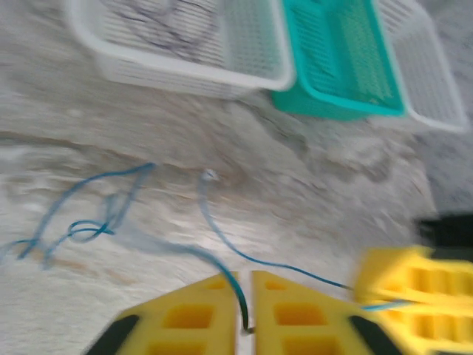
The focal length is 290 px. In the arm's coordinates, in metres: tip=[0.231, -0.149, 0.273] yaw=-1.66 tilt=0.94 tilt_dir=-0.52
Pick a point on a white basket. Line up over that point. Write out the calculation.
White basket: at (245, 58)
Where the gripper would land: (120, 290)
Error right in the picture ≈ 0.125 m
Error up in the picture ≈ 0.329 m
Picture right, in the arm's axes = (cos(yaw), sin(yaw)) = (cos(-1.66), sin(-1.66)) = (-0.089, -0.996)
Picture up, in the arm's axes = (-sin(yaw), cos(yaw)) = (0.996, -0.089)
Move = error right × picture right + error up × picture up = 0.125 × (-0.089, -0.996) + 0.329 × (0.996, -0.089) = (0.317, -0.154) m
Goal = tip + move = (0.231, -0.149) + (0.317, -0.154) = (0.548, -0.303) m
Length of the move = √(0.317² + (-0.154)²) = 0.352 m
Lined up before the move (within 0.02 m)? 0.352 ≥ 0.02, so no
